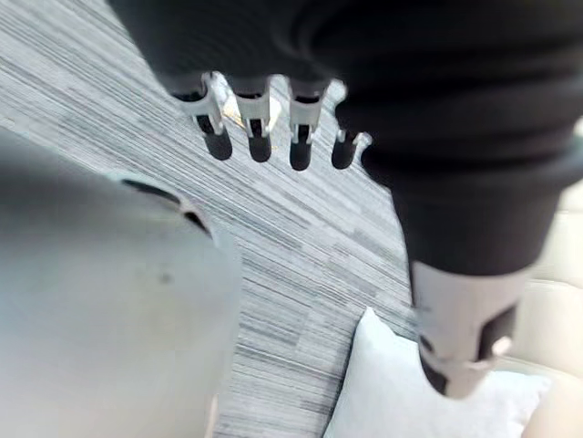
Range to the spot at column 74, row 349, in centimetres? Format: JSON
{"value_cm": 12.2}
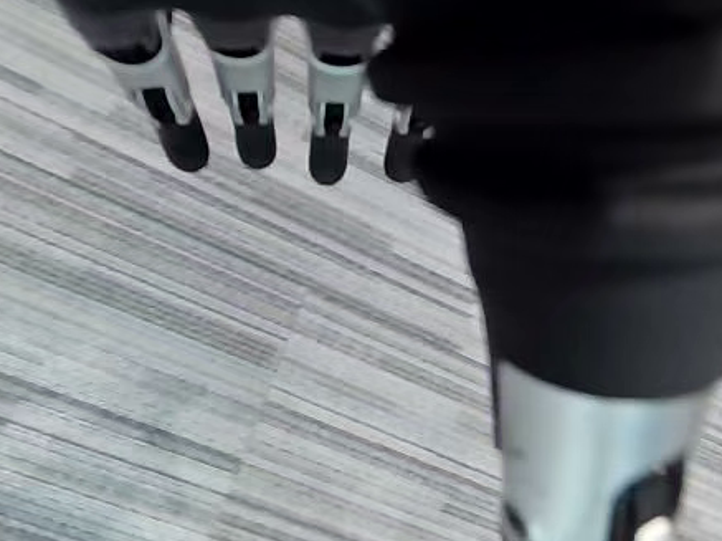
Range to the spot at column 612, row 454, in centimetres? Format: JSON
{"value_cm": 13.0}
